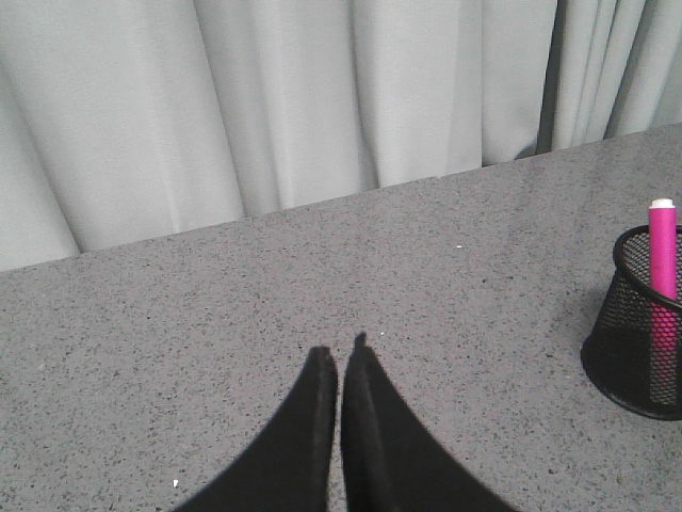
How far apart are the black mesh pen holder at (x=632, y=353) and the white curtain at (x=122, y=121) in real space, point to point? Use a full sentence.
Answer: The distance of the black mesh pen holder at (x=632, y=353) from the white curtain at (x=122, y=121) is about 431 millimetres.
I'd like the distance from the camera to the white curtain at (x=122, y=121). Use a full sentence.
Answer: Seen from the camera, the white curtain at (x=122, y=121) lies at a depth of 460 millimetres.
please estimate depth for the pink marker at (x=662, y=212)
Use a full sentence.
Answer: Along the camera's viewing axis, the pink marker at (x=662, y=212) is 335 millimetres out.
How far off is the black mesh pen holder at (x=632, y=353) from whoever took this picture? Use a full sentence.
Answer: The estimated depth of the black mesh pen holder at (x=632, y=353) from the camera is 336 millimetres.
